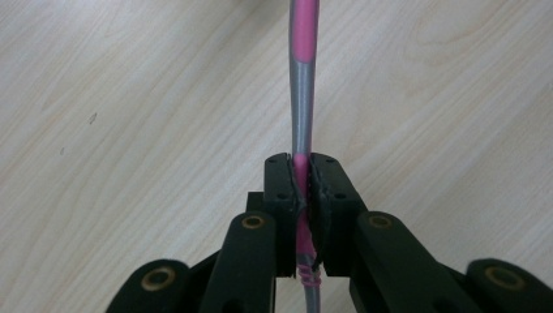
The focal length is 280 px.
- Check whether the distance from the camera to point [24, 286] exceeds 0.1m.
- Yes
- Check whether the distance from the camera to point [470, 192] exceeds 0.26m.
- No
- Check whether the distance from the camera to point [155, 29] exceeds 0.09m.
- Yes
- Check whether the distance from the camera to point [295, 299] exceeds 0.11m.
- Yes
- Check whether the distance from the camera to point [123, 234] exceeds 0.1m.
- Yes
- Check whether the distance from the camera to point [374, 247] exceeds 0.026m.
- Yes
